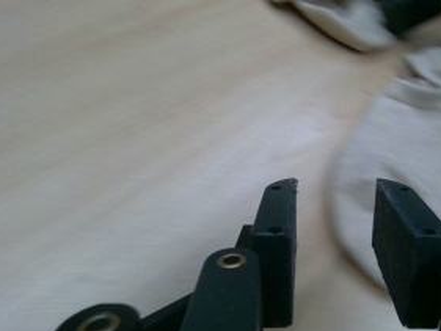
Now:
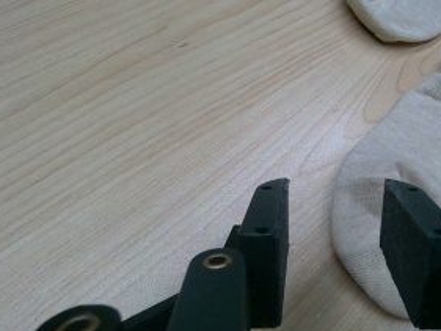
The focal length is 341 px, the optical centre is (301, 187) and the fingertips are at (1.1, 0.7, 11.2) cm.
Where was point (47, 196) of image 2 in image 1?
[11, 162]
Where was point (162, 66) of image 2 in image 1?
[138, 46]
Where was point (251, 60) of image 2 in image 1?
[228, 51]
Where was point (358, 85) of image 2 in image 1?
[328, 84]
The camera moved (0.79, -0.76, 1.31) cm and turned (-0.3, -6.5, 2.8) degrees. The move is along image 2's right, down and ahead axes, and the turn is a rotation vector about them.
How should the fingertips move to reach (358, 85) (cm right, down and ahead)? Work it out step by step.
Match in image 1: (328, 84)
Lens distortion: small
With the camera's turn undone = (328, 84) rotated by (0.3, 6.5, -2.8) degrees = (362, 78)
Parallax in y = 78 − 85 = -7 px, too small to triangulate
Estimated depth ≈ 18.4 cm
Right of the camera = (x − centre x) × depth ÷ focal length = (358 − 301) × 18.4 ÷ 341 = 3.1 cm
Down from the camera = (y − centre y) × depth ÷ focal length = (85 − 187) × 18.4 ÷ 341 = -5.5 cm
From the fingertips = (right, down, depth) − fingertips = (3.1, -5.5, 18.4) − (1.1, 0.7, 11.2) = (2.0, -6.2, 7.2) cm
Between the fingers? no
